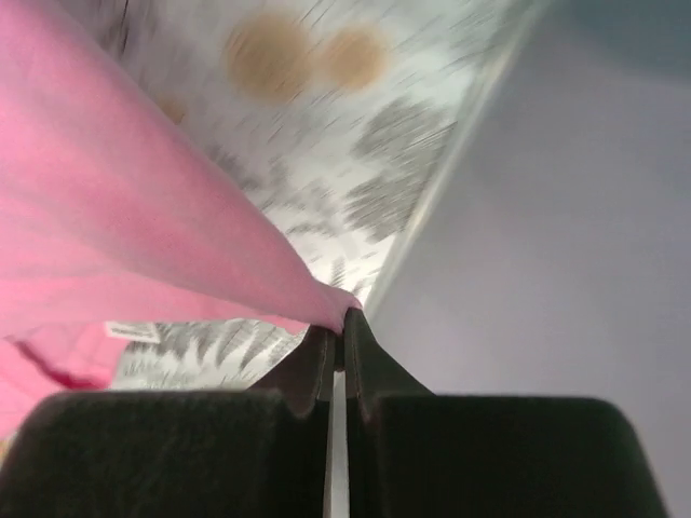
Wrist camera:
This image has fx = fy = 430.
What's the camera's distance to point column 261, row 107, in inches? The camera is 8.0 in from point column 261, row 107.
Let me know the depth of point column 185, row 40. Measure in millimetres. 175 mm.
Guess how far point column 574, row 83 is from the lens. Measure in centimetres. Roughly 23.4 cm from the viewpoint.
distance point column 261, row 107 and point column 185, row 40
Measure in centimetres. 4.2 cm
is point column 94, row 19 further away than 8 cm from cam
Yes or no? yes
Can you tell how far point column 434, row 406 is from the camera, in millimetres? About 34 mm from the camera.
